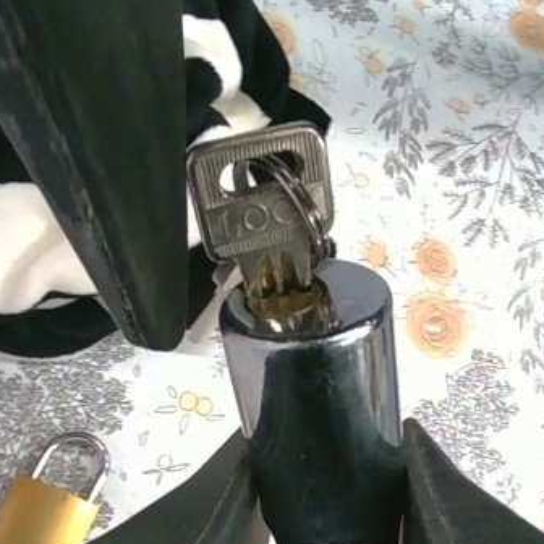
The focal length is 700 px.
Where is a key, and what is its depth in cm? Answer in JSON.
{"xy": [267, 219], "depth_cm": 9.4}
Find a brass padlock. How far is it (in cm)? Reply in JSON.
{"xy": [42, 515], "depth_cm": 29.0}
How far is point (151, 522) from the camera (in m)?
0.089
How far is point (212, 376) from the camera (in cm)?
34.6
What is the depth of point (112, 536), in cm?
8.5
